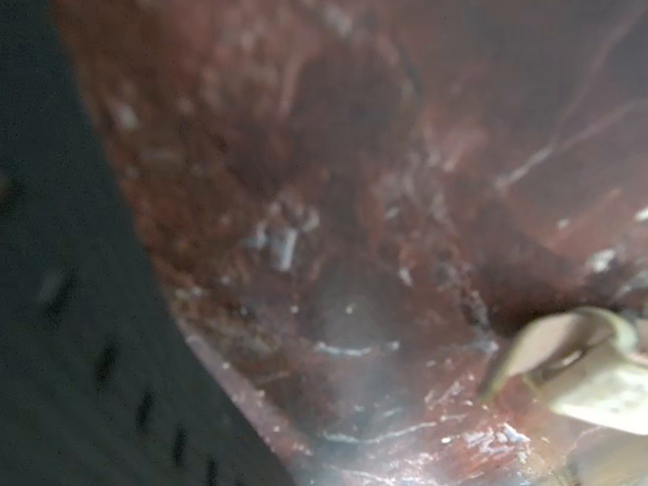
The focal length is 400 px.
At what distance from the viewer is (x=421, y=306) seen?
62 millimetres

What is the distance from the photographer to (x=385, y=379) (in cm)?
7.5

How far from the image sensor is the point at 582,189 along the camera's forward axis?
0.185 feet

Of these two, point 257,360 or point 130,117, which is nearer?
point 130,117

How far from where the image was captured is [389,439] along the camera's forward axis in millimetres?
95

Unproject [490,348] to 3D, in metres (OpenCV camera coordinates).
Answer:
(0.030, 0.019, 0.079)

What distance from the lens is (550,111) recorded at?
46 mm

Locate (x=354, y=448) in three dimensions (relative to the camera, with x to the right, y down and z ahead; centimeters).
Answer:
(0.7, 4.5, 9.3)

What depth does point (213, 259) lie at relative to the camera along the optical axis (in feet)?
0.141

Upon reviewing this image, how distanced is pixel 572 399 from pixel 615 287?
2.0 cm

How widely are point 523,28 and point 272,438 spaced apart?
2.76 inches

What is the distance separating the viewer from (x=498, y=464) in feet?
0.471

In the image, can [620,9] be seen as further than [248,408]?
No

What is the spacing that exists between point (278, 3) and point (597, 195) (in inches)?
1.90

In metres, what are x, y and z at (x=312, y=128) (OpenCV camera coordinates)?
(-0.001, -0.009, 0.038)

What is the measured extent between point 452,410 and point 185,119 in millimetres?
88

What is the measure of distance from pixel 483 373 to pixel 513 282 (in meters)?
0.028

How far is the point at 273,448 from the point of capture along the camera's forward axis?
7.9cm

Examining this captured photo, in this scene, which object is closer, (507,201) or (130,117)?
(130,117)

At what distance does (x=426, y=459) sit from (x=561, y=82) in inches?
3.98

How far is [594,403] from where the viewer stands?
0.072 meters
